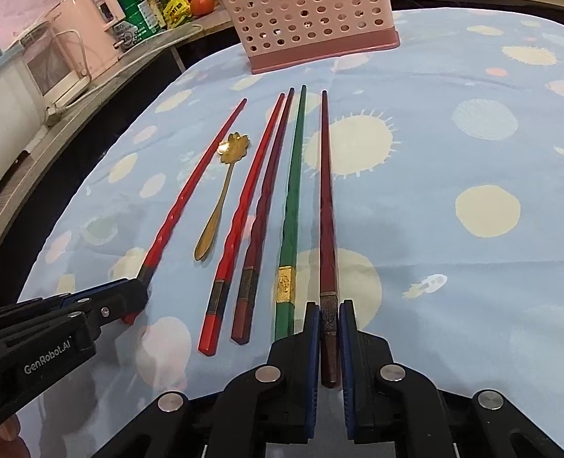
Which lies at a shorter distance from the camera: the spot at pixel (x=389, y=380) or the spot at pixel (x=378, y=114)? Reply in plain English.
=> It looks like the spot at pixel (x=389, y=380) is nearer.
i need the depth for the spot at pixel (x=193, y=224)
I need it in inches. A rough figure will do. Reply in plain English.
=> Roughly 8 inches.
What's the depth of the spot at pixel (x=511, y=195) in this frame? I need it in inches. A rough figure will do. Reply in plain English.
=> Approximately 5 inches.
